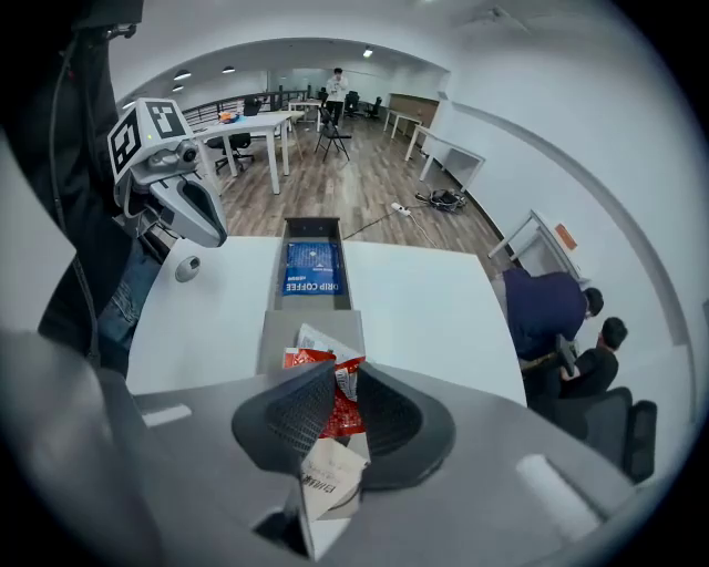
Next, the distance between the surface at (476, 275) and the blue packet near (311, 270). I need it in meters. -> 0.409 m
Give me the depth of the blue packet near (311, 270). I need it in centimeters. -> 28.9 cm
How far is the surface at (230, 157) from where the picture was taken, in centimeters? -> 162.7 cm
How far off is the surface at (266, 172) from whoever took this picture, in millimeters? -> 1989 mm
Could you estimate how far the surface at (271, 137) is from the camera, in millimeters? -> 1171 mm
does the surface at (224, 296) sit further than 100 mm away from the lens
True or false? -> true
